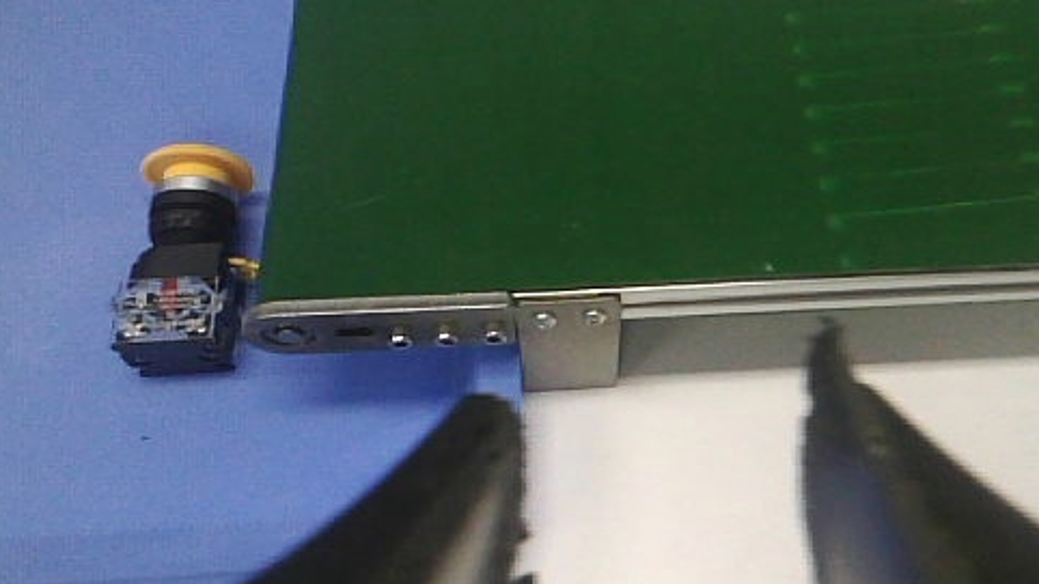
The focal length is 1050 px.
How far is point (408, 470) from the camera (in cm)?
9.6
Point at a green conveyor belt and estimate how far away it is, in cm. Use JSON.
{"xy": [516, 117], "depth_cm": 35.9}
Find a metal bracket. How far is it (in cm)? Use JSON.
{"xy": [568, 332], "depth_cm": 34.2}
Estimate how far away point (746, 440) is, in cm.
37.2
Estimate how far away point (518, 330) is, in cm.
33.6
